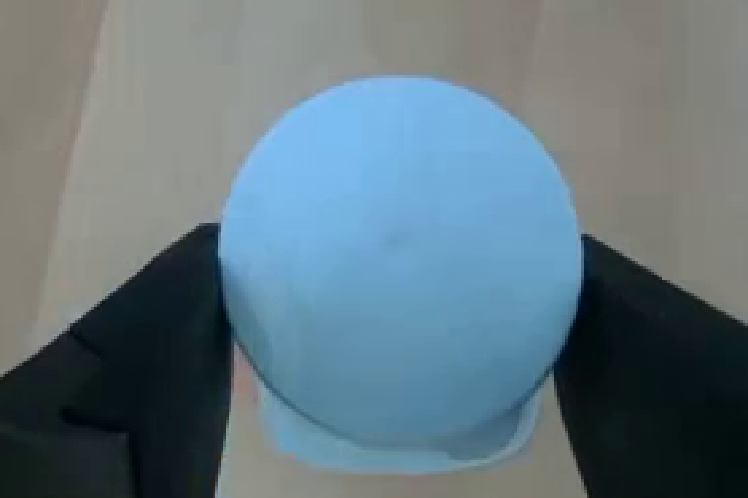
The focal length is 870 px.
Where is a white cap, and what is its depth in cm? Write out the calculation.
Location: (399, 216)
Edge pixels: (399, 79), (399, 472)
Apparent size = 472 − 79 = 393 px
Actual size ≈ 4.2 cm
Distance = focal length × actual size ÷ apparent size = 870 × 4.2 ÷ 393 = 9.3 cm
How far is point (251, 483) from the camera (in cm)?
25.6
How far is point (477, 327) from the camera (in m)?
0.088
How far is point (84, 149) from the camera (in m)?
0.284
